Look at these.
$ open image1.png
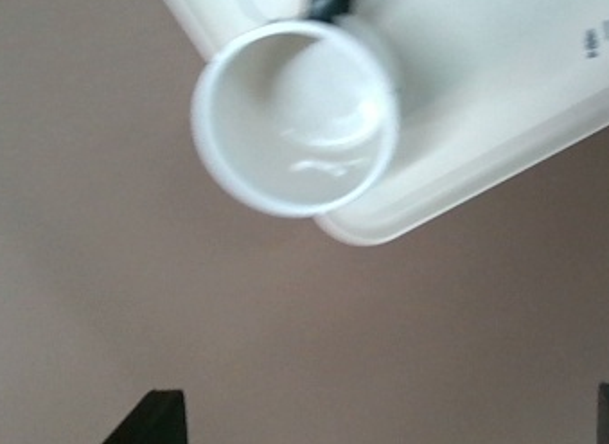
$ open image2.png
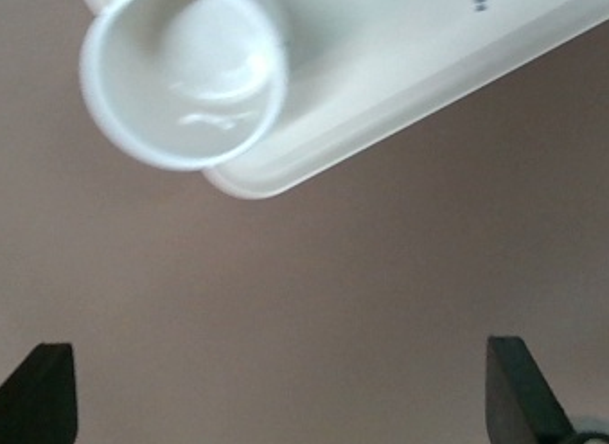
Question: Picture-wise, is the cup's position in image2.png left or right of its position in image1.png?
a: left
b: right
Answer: a: left

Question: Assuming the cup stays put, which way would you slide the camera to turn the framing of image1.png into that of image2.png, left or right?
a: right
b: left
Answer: a: right

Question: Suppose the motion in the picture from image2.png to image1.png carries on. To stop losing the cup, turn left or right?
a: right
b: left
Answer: a: right

